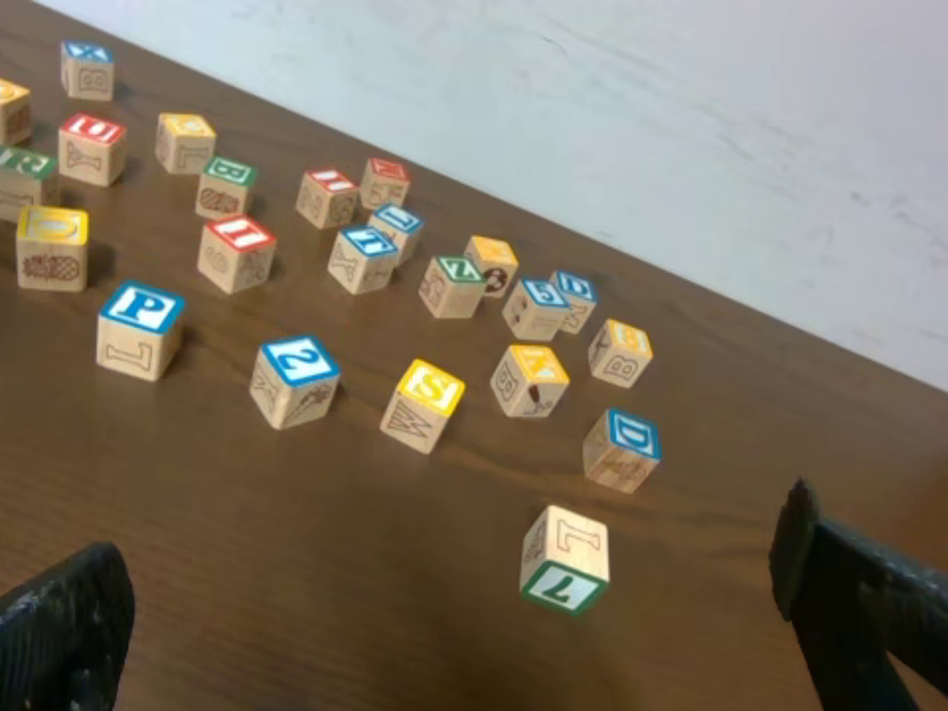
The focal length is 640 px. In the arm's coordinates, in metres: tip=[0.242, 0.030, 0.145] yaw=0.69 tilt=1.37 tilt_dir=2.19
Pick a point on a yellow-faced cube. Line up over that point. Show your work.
Yellow-faced cube: at (429, 392)
Spot straight below the gripper: below the picture
Offset right in the picture ≈ 0.036 m
Offset up in the picture ≈ 0.190 m
Picture right, in the arm's axes = (cos(yaw), sin(yaw)) = (cos(0.69), sin(0.69)) = (0.771, 0.637)
Picture up, in the arm's axes = (-sin(yaw), cos(yaw)) = (-0.637, 0.771)
Move = offset right × picture right + offset up × picture up = 0.036 × (0.771, 0.637) + 0.190 × (-0.637, 0.771) = (-0.093, 0.169) m
New position = tip + move = (0.242, 0.030) + (-0.093, 0.169) = (0.149, 0.199) m
Distance to move = √((-0.093)² + 0.169²) = 0.193 m
Lined up already (within 0.02 m)? 0.193 ≥ 0.02, so no
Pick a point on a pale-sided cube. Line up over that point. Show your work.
Pale-sided cube: at (297, 368)
Spot straight below the gripper: below the picture
Offset right in the picture ≈ -0.029 m
Offset up in the picture ≈ 0.181 m
Picture right, in the arm's axes = (cos(yaw), sin(yaw)) = (cos(0.69), sin(0.69)) = (0.771, 0.637)
Picture up, in the arm's axes = (-sin(yaw), cos(yaw)) = (-0.637, 0.771)
Move = offset right × picture right + offset up × picture up = -0.029 × (0.771, 0.637) + 0.181 × (-0.637, 0.771) = (-0.138, 0.121) m
New position = tip + move = (0.242, 0.030) + (-0.138, 0.121) = (0.104, 0.151) m
Distance to move = √((-0.138)² + 0.121²) = 0.184 m
Lined up already (within 0.02 m)? 0.184 ≥ 0.02, so no
